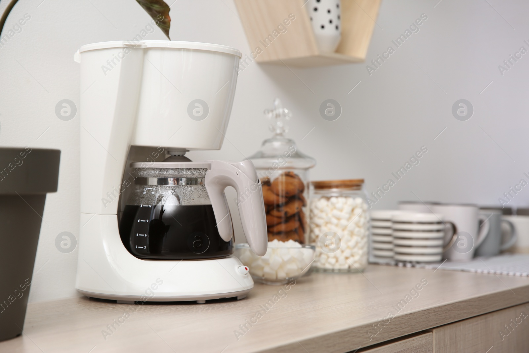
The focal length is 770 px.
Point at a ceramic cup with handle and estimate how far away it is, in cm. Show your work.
Pixel: (463, 229)
Edges: (457, 203), (470, 259)
Size in the image = sqrt((470 - 457)^2 + (259 - 203)^2) = 57 px
Physical size: about 9.9 cm
Depth = focal length * physical size / size in the image = 770 * 9.9 / 57 = 133.7 cm
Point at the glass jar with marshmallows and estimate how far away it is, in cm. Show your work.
Pixel: (340, 225)
Edges: (337, 180), (342, 271)
Size in the image = sqrt((342 - 337)^2 + (271 - 180)^2) = 91 px
Physical size: about 13.6 cm
Depth = focal length * physical size / size in the image = 770 * 13.6 / 91 = 115.1 cm
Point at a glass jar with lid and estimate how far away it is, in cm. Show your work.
Pixel: (283, 181)
Edges: (275, 99), (290, 239)
Size in the image = sqrt((290 - 275)^2 + (239 - 99)^2) = 141 px
Physical size: about 19.9 cm
Depth = focal length * physical size / size in the image = 770 * 19.9 / 141 = 108.7 cm
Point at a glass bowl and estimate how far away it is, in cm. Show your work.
Pixel: (277, 261)
Edges: (241, 262), (313, 260)
Size in the image = sqrt((313 - 241)^2 + (262 - 260)^2) = 72 px
Physical size: about 9.6 cm
Depth = focal length * physical size / size in the image = 770 * 9.6 / 72 = 102.7 cm
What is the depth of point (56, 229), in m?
0.966
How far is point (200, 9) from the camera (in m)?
1.131
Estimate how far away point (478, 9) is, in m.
1.765
